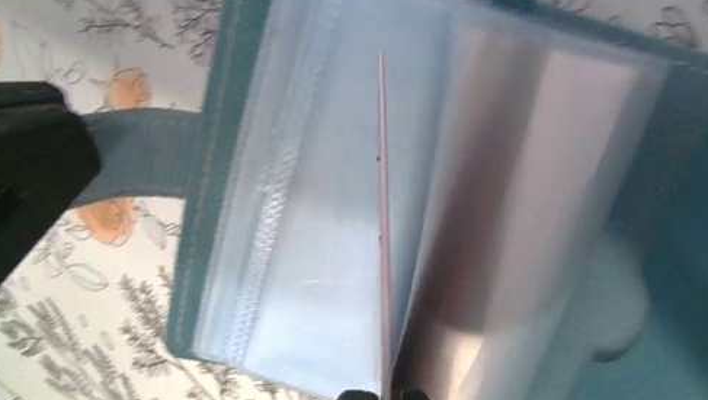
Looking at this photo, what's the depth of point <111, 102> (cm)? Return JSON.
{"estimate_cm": 20.0}
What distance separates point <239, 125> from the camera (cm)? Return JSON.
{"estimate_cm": 12.6}
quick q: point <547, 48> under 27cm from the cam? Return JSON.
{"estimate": true}
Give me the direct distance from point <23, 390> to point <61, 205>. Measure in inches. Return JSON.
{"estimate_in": 7.1}
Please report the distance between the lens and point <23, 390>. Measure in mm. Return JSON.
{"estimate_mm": 260}
